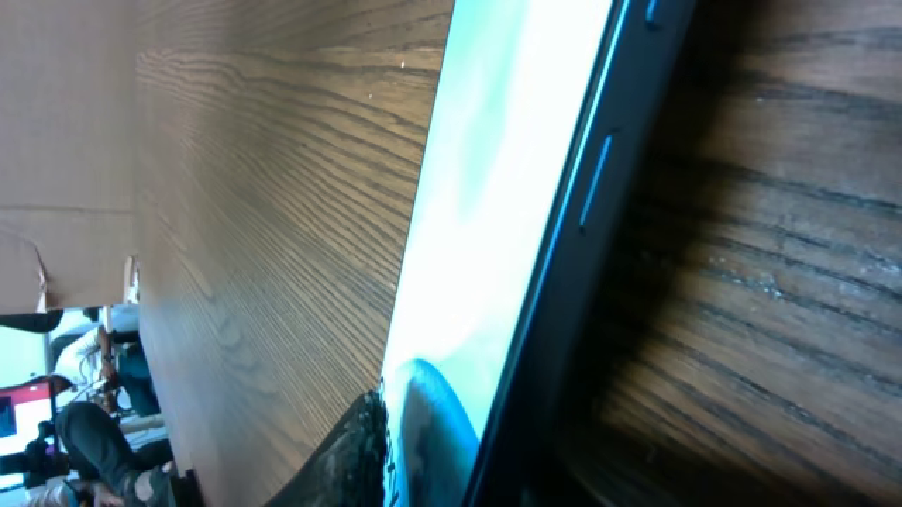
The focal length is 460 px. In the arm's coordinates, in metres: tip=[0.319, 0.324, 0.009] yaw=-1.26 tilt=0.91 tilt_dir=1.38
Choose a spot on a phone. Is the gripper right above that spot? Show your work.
Phone: pixel (555, 65)
Spot straight below the gripper: (446, 419)
Error right in the picture ≈ 0.028 m
Error up in the picture ≈ 0.065 m
Picture right, in the arm's axes = (cos(yaw), sin(yaw)) = (cos(-1.26), sin(-1.26)) = (0.306, -0.952)
Picture up, in the arm's axes = (-sin(yaw), cos(yaw)) = (0.952, 0.306)
Move = error right × picture right + error up × picture up = 0.028 × (0.306, -0.952) + 0.065 × (0.952, 0.306) = (0.070, -0.007) m
Goal = tip + move = (0.319, 0.324) + (0.070, -0.007) = (0.389, 0.317) m
Length of the move = √(0.070² + (-0.007)²) = 0.070 m
Lined up (within 0.02 m)? 0.070 ≥ 0.02, so no
